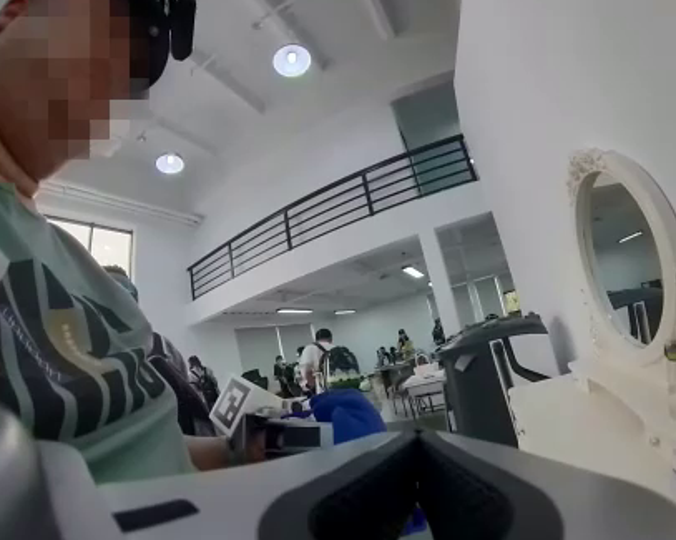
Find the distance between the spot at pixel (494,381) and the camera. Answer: ~118.1 centimeters
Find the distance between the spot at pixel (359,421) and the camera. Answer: ~22.3 centimeters
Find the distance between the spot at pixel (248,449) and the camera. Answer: ~23.4 centimeters
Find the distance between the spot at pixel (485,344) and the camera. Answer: ~126.7 centimeters
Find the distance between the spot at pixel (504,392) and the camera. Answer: ~112.9 centimeters
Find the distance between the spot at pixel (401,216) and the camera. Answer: ~384.9 centimeters
